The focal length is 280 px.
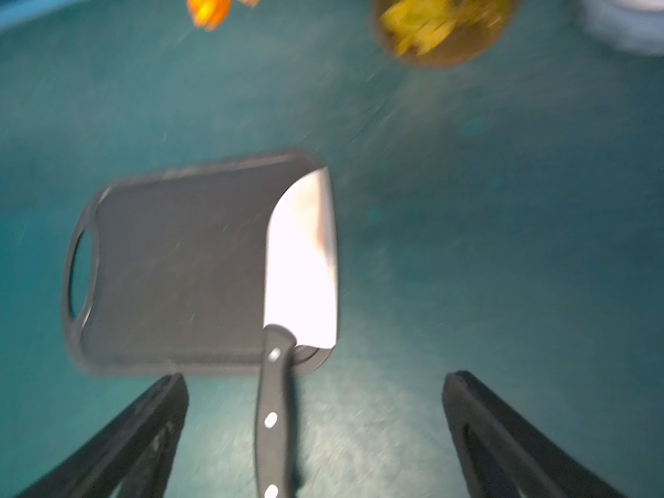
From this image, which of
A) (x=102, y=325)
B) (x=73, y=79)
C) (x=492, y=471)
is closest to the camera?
(x=492, y=471)

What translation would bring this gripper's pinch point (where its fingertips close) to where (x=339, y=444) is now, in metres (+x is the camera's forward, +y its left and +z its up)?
(0.144, -0.009, -0.104)

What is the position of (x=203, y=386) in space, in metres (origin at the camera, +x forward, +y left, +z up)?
(0.262, 0.125, -0.124)

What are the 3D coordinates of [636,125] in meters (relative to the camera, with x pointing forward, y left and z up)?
(0.261, -0.258, 0.098)

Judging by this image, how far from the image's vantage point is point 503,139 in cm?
27.3

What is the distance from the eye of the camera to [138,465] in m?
0.07

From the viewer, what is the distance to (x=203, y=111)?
32.4 cm

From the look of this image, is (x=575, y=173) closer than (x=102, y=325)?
Yes

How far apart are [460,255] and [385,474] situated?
180 mm

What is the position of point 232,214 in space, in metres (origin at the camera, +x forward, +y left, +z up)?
(0.291, 0.108, 0.035)

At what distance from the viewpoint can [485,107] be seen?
28.1 centimetres

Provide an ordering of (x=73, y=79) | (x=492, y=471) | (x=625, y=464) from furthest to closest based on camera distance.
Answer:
(x=73, y=79)
(x=625, y=464)
(x=492, y=471)

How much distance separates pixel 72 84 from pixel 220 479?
0.51 m

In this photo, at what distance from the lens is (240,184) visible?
29.7 centimetres

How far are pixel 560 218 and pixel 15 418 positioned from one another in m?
0.57

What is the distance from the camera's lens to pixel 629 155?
0.26 m

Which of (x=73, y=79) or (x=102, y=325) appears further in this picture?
(x=73, y=79)

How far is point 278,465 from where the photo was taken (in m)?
0.23

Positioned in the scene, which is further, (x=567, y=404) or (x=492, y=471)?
(x=567, y=404)

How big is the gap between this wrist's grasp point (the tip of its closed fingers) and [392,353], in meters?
0.17

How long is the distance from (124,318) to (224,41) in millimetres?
334

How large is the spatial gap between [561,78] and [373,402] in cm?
32.4

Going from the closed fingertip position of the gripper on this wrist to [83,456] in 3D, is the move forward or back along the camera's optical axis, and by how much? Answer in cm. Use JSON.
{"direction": "back", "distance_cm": 4.2}

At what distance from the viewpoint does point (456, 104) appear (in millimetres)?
285

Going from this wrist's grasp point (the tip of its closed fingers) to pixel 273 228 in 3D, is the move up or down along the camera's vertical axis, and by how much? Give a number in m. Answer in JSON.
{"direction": "up", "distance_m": 0.069}

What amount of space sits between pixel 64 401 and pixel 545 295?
18.61 inches

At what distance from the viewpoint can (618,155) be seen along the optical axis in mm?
258
